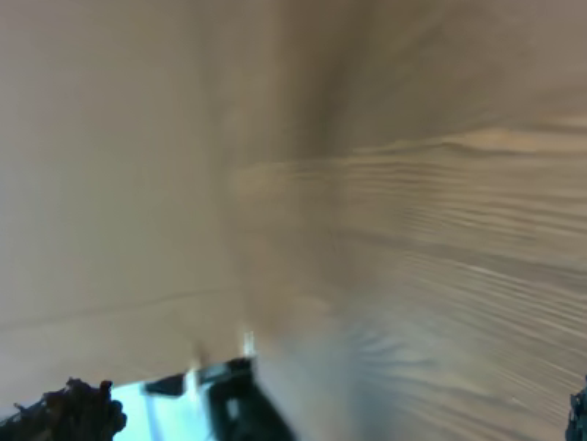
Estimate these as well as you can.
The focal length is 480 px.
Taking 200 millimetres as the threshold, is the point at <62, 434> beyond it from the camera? no
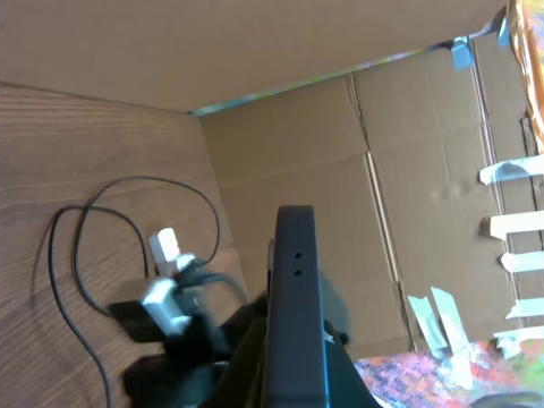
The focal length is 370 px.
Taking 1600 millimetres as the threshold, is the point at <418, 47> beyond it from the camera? no
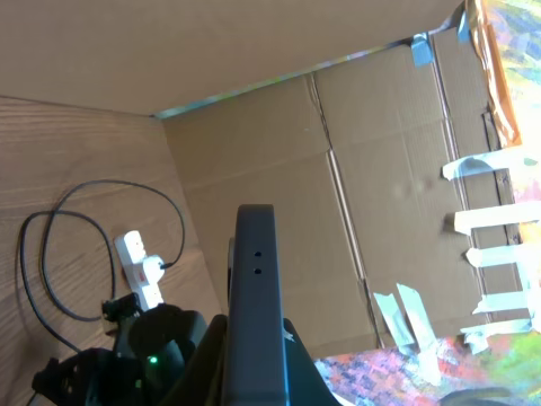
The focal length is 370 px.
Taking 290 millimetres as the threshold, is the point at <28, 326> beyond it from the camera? yes
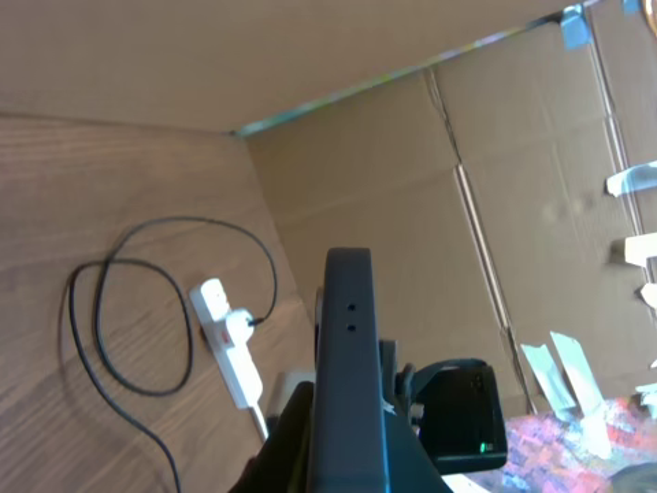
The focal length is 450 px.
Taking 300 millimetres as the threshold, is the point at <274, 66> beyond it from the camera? yes
